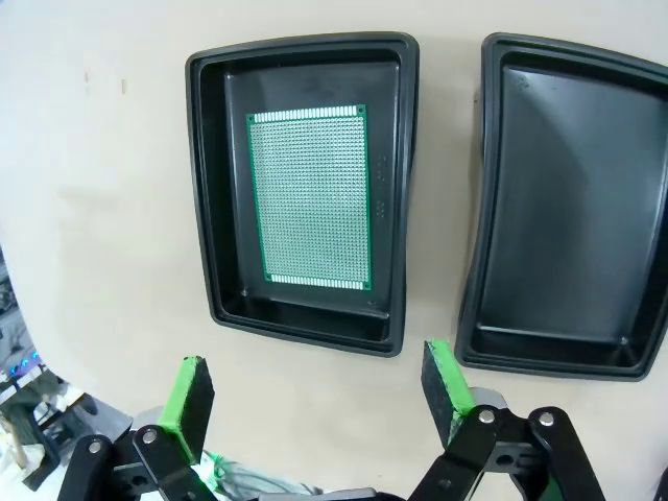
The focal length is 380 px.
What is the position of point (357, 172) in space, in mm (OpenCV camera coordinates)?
(14, -52, 227)

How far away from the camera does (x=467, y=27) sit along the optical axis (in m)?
0.18

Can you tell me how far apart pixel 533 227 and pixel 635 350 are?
0.382 ft

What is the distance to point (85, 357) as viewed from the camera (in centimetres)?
43.2

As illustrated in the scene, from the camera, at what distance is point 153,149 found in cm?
27.1

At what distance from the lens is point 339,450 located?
0.33 metres

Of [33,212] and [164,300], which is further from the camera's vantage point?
[33,212]

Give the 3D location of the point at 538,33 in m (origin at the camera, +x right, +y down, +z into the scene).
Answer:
(0.114, -0.125, 0.165)

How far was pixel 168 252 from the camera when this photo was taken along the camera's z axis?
30.4cm

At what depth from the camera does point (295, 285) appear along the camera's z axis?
0.27 m

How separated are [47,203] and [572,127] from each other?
495 millimetres

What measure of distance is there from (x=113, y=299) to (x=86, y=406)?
288.8 centimetres

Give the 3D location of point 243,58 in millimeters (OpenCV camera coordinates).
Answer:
(-53, -115, 195)

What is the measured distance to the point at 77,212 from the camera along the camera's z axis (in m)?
0.33

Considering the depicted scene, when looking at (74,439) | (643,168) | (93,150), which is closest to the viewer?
(643,168)

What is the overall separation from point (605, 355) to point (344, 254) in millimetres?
193

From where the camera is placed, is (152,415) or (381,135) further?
(381,135)

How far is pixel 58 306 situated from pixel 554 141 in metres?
0.56

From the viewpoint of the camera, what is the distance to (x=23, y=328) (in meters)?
2.08

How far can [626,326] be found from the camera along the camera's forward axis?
0.20 m

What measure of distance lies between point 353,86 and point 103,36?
23.6 centimetres

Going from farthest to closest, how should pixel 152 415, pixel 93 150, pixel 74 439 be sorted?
pixel 74 439
pixel 93 150
pixel 152 415

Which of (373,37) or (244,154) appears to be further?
(244,154)
